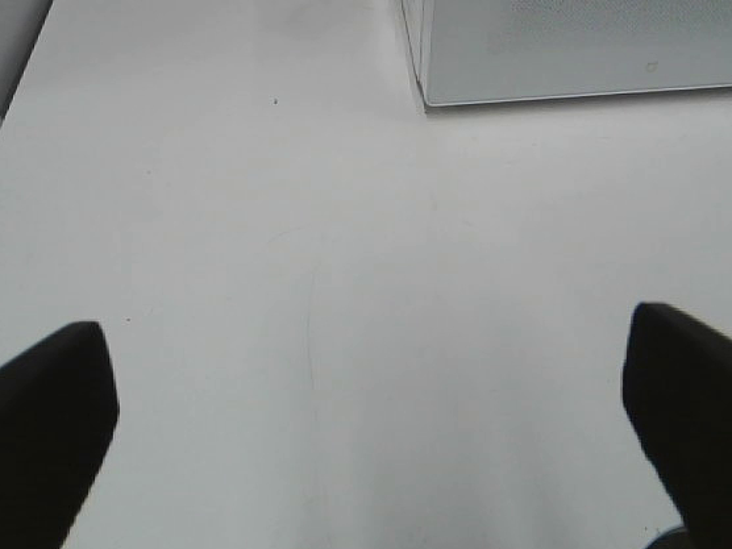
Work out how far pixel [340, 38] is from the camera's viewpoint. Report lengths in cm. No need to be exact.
Seen from the camera, pixel [340, 38] lies at a depth of 60 cm.
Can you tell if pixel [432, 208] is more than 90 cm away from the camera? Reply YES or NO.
NO.
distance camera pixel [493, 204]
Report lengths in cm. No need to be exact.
In camera coordinates, pixel [493, 204] has a depth of 47 cm.
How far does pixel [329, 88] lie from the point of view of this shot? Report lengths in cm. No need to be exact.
The estimated depth of pixel [329, 88] from the camera is 56 cm.
